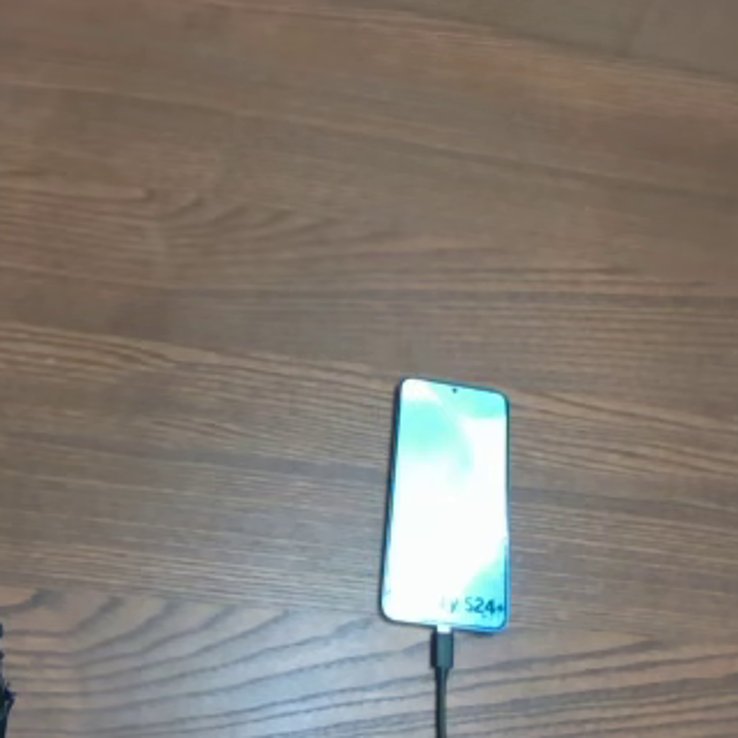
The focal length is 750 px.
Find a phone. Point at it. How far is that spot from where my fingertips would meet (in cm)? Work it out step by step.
Where the fingertips would meet: pixel (358, 667), depth ≈ 9.5 cm
Phone: pixel (447, 588), depth ≈ 44.5 cm
Ahead = object depth - fingertip depth = 44.5 - 9.5 = 35.0 cm
Right of the fingertips ≈ 4.9 cm
Down from the fingertips ≈ 7.7 cm
Total distance = sqrt(ahead^2 + right^2 + down^2) = sqrt(35.0^2 + 4.9^2 + 7.7^2) = 36.2 cm
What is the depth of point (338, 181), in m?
0.570
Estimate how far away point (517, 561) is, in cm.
46.6
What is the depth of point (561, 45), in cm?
69.3
